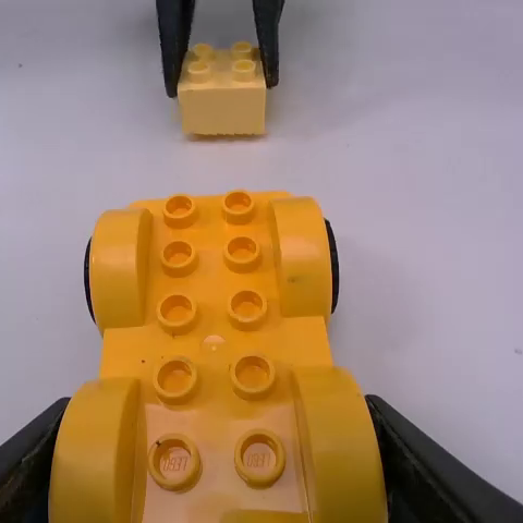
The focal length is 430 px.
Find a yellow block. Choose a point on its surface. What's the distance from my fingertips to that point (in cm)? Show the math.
Where the fingertips would meet: at (221, 423), depth ≈ 9.5 cm
Yellow block: at (222, 82), depth ≈ 16.3 cm
Ahead = object depth - fingertip depth = 16.3 - 9.5 = 6.8 cm
Right of the fingertips ≈ 0.1 cm
Down from the fingertips ≈ -10.5 cm
Total distance = sqrt(ahead^2 + right^2 + down^2) = sqrt(6.8^2 + 0.1^2 + (-10.5)^2) = 12.5 cm
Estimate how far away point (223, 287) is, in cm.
10.2
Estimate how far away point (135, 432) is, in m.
0.082
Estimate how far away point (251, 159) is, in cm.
16.8
